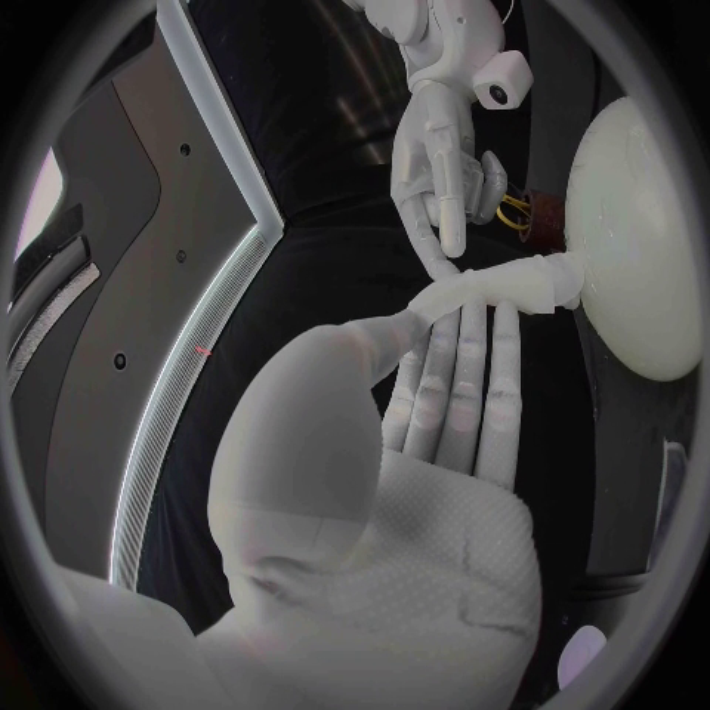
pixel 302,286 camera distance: 1070 mm.
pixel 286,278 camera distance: 1162 mm.
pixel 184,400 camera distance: 1001 mm.
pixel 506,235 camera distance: 726 mm.
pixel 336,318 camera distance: 875 mm.
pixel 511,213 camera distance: 272 mm.
